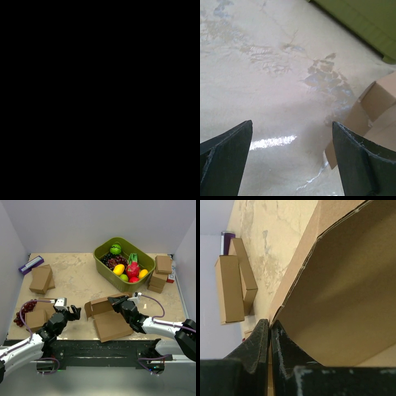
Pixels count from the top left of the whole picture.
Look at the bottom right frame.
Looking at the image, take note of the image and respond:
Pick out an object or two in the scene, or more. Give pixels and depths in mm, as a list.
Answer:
- box (367, 273): 136 mm

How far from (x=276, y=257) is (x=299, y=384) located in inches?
16.39

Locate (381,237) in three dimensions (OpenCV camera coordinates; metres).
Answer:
(0.042, -0.031, 0.115)

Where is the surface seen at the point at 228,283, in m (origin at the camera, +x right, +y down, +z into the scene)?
(-0.182, -0.039, 0.552)

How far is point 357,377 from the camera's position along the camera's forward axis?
34 millimetres

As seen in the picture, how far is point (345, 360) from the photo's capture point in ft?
0.75

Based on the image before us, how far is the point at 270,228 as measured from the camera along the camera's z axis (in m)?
0.45

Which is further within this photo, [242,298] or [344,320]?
[242,298]

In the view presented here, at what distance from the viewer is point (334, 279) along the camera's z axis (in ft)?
0.43

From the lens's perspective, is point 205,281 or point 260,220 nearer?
point 260,220

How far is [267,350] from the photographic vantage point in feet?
0.31

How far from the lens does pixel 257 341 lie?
3.93 inches

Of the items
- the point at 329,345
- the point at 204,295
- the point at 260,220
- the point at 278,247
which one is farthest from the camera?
the point at 204,295

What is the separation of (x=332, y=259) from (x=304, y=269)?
0.054ft

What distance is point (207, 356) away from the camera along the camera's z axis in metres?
0.69

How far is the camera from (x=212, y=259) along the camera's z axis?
0.81 meters
